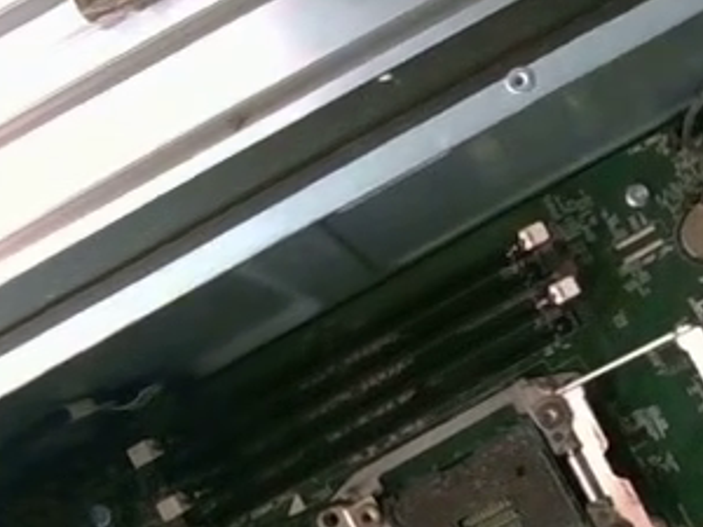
depth of point (36, 401)
I need it in millimetres. Answer in a sentence.
=> Point (36, 401) sits about 265 mm away.
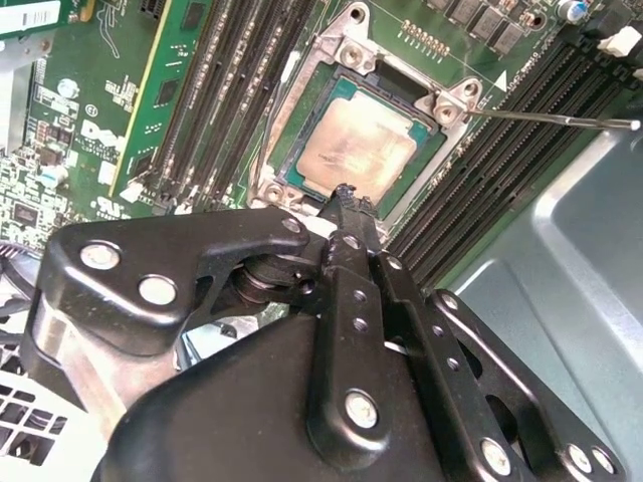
depth of the cpu at (357, 146)
I need it in millimetres. Answer in a sentence.
=> The cpu at (357, 146) sits about 173 mm away.
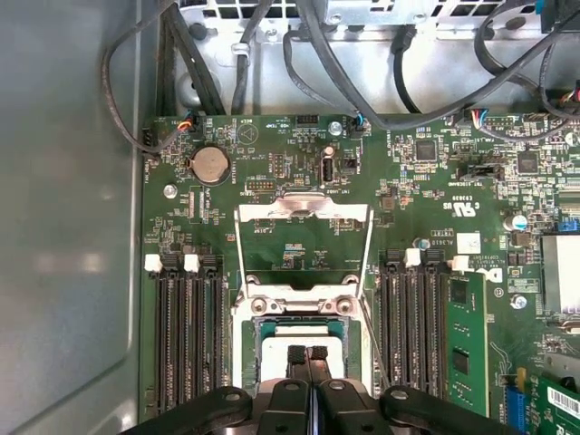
depth of the cpu cover at (304, 211)
I need it in millimetres. Answer in a sentence.
=> The cpu cover at (304, 211) sits about 198 mm away.
